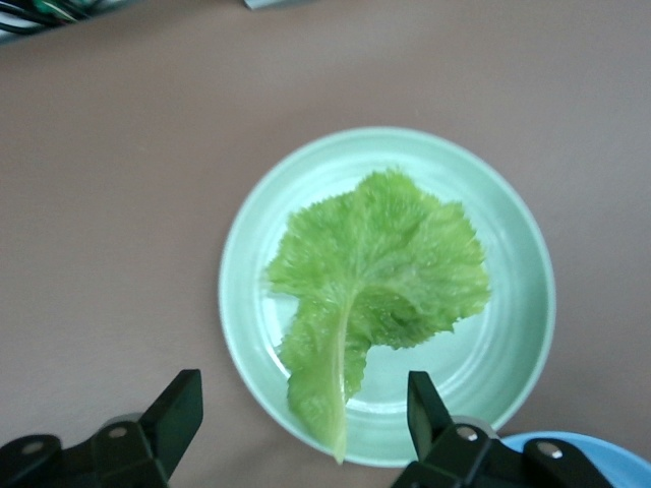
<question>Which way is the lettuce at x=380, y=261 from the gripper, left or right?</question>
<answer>Right.</answer>
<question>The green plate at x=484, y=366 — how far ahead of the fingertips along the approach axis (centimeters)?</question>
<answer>About 7.6 cm.</answer>
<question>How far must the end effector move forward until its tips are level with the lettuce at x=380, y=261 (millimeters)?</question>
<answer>About 74 mm.</answer>
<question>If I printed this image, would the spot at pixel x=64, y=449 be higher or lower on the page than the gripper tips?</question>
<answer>Lower.</answer>
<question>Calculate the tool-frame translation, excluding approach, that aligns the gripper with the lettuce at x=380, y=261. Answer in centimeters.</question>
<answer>4.1 cm to the right, then 4.8 cm up.</answer>
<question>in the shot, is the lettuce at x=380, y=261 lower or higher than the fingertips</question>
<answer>Higher.</answer>
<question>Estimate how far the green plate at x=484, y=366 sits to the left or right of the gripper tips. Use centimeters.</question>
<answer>10.6 cm to the right.</answer>
